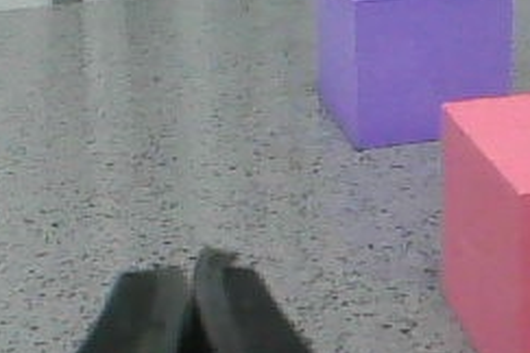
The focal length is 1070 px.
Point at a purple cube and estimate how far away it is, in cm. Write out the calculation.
Pixel: (413, 25)
Opposite edges: (319, 54), (511, 44)
Size in pixels = sqrt((511 - 319)**2 + (54 - 44)**2) = 192 px
Physical size ~ 7.6 cm
Distance from the camera = focal length * physical size / size in pixels = 1070 * 7.6 / 192 = 42.4 cm
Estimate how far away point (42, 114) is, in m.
0.48
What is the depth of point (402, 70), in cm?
40.1
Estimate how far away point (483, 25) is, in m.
0.40
